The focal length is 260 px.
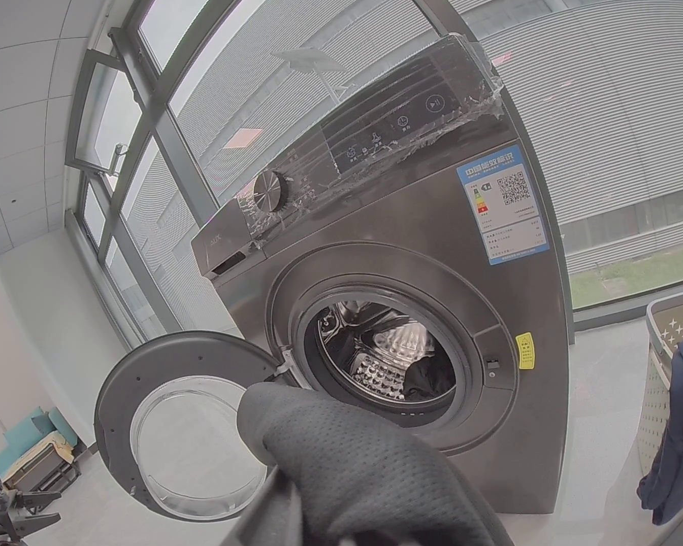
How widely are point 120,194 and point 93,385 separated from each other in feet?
8.329

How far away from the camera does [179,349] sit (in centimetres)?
41.2

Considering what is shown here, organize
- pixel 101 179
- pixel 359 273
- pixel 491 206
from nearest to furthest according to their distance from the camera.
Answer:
pixel 491 206, pixel 359 273, pixel 101 179

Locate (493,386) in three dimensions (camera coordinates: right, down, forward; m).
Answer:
(0.219, 0.153, 0.326)

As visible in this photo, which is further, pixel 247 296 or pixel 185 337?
pixel 247 296

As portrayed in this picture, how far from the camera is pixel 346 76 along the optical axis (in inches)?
37.47

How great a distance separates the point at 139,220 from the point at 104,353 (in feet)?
7.054

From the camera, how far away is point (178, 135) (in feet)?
4.593

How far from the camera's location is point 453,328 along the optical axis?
13.08 inches

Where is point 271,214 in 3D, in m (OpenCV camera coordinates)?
(-0.100, -0.086, 0.376)

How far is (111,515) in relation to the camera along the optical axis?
71.2 cm

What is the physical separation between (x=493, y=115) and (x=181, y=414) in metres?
0.630

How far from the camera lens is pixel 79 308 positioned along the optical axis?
251.9 centimetres

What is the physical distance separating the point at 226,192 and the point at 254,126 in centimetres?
41.8

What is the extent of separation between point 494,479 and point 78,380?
4.193m

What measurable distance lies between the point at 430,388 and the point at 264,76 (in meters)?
1.429

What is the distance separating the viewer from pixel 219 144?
1.347 metres

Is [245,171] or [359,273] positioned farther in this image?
[245,171]

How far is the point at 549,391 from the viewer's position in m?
0.280

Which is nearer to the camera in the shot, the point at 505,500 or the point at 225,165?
the point at 505,500

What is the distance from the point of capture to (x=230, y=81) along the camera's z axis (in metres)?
1.163

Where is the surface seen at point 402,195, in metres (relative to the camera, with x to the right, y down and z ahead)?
(0.068, -0.087, 0.292)

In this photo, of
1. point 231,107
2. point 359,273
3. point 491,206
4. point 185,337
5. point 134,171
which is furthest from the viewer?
point 134,171
